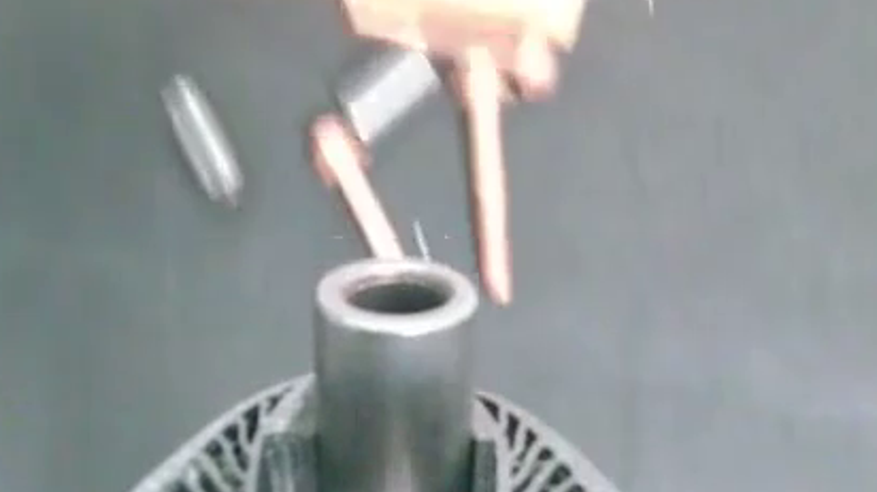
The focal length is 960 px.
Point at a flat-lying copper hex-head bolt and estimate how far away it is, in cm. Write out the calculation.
Position in the image: (484, 86)
Opposite edges: (480, 49), (491, 294)
Size in pixels = √((491 - 480)² + (294 - 49)²) = 245 px
Physical size ≈ 8.3 cm
Depth = focal length × physical size / size in pixels = 960 × 8.3 / 245 = 32.5 cm
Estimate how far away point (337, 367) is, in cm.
11.2
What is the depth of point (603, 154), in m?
0.327
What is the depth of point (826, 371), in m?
0.311
